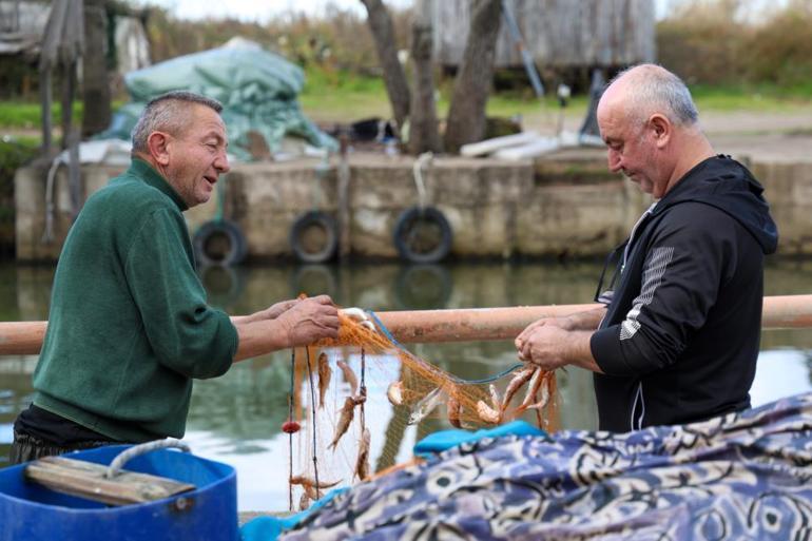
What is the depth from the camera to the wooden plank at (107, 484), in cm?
276.2
